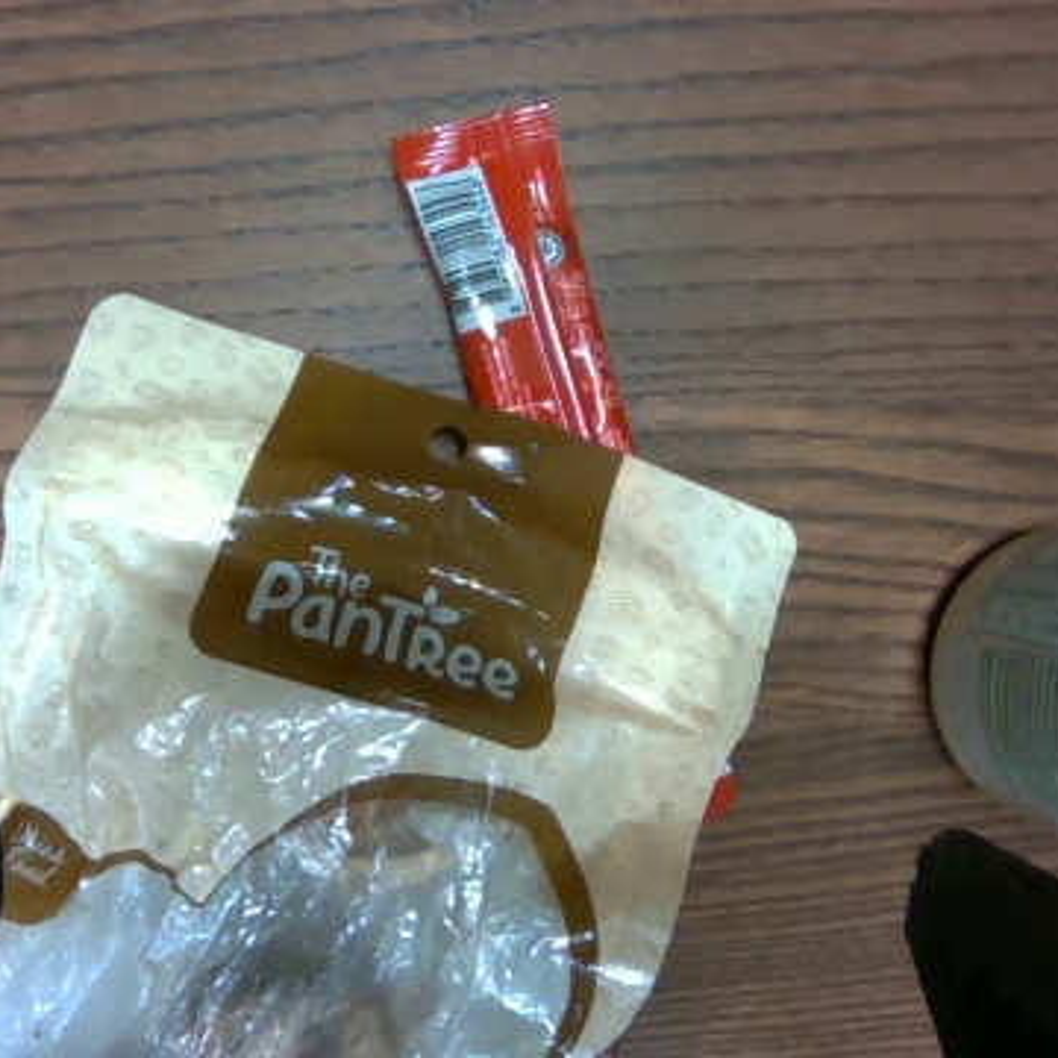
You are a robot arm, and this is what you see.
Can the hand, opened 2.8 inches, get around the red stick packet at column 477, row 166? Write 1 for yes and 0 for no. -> 1
